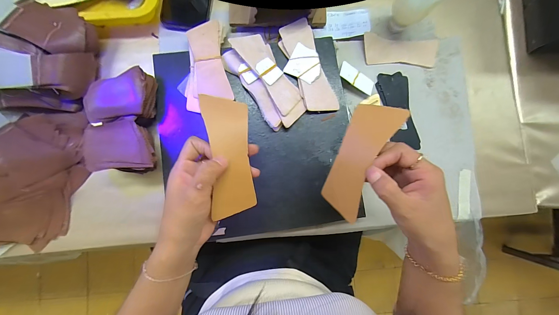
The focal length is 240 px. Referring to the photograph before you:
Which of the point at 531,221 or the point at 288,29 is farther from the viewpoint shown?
the point at 531,221

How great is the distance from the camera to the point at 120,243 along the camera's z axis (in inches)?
15.57

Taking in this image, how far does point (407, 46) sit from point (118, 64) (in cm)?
50.6

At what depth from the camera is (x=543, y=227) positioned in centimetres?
111.3

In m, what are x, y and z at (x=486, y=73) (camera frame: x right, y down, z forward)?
(0.372, -0.152, 0.427)

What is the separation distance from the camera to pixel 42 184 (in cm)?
35.7

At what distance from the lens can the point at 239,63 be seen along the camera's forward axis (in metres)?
0.38

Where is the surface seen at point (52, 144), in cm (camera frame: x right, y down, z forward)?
(-34.7, -2.0, 36.2)

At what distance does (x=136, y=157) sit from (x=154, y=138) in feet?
0.23

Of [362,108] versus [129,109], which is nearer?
[362,108]

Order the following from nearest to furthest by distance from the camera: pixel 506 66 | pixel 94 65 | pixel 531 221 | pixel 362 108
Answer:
1. pixel 362 108
2. pixel 94 65
3. pixel 506 66
4. pixel 531 221

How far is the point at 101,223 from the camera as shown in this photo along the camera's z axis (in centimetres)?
38.5

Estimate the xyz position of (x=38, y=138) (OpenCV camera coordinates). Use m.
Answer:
(-0.359, -0.029, 0.354)

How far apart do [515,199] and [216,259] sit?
55.2 centimetres

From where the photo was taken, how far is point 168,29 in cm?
41.1

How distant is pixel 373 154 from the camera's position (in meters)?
0.24

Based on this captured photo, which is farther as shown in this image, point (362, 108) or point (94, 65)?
point (94, 65)

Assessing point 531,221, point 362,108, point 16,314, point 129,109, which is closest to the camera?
point 362,108

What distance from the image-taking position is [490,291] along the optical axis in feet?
3.77

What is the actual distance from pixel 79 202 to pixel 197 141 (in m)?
0.28

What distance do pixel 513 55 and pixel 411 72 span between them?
0.681 ft

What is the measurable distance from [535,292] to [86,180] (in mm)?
1782

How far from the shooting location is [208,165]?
23.3cm
